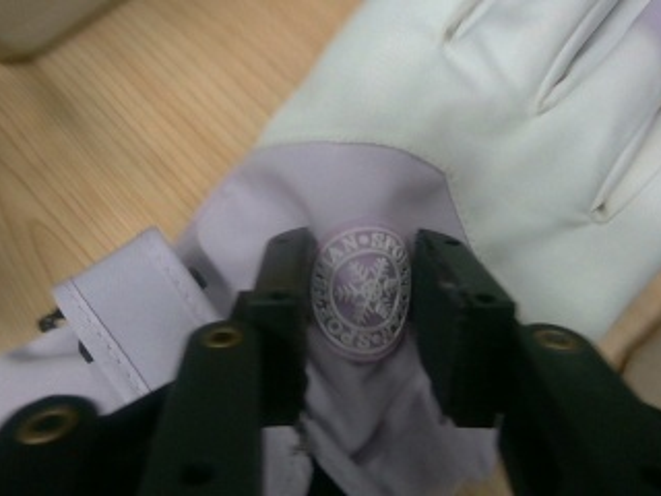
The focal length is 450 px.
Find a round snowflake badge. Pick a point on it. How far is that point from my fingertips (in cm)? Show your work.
Where the fingertips would meet: at (352, 282), depth ≈ 11.2 cm
Round snowflake badge: at (362, 286), depth ≈ 9.5 cm
Forward = object depth - fingertip depth = 9.5 - 11.2 = -1.7 cm
Right of the fingertips ≈ 0.1 cm
Down from the fingertips ≈ 0.0 cm
Straight-line distance = √(forward² + right² + down²) = √((-1.7)² + 0.1² + 0.0²) = 1.7 cm
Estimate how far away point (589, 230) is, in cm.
12.2
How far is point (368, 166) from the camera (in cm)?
9.9
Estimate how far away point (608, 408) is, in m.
0.06
